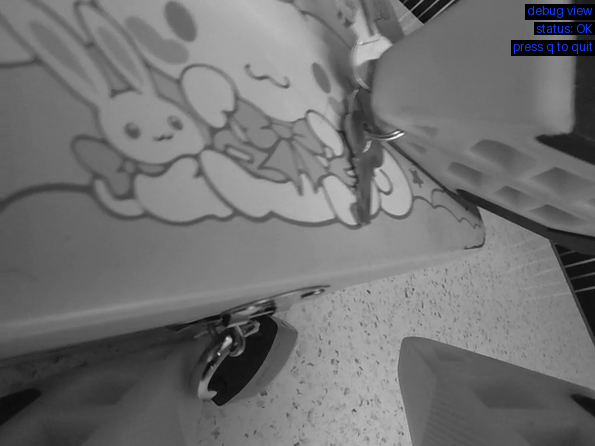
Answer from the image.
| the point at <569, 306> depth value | 0.43 meters |
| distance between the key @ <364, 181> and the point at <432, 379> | 0.04 meters |
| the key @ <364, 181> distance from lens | 0.07 meters |
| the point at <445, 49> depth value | 0.07 meters |
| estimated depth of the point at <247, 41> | 0.06 meters |
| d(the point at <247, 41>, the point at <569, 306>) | 0.52 meters |
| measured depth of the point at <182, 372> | 0.08 meters |
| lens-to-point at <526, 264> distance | 0.38 meters |
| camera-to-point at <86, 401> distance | 0.06 meters |
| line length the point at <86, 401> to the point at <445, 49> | 0.09 meters |
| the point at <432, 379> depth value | 0.07 meters |
